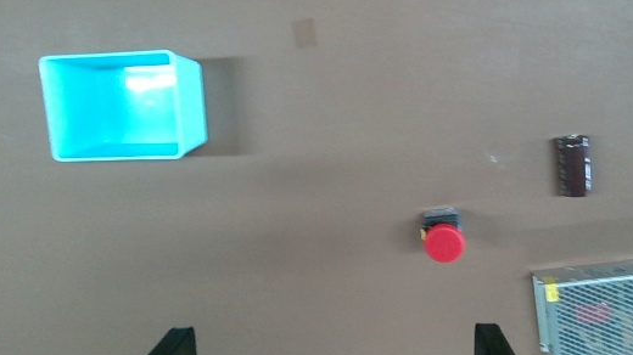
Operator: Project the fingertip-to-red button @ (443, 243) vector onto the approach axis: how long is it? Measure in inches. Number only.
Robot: 11.2
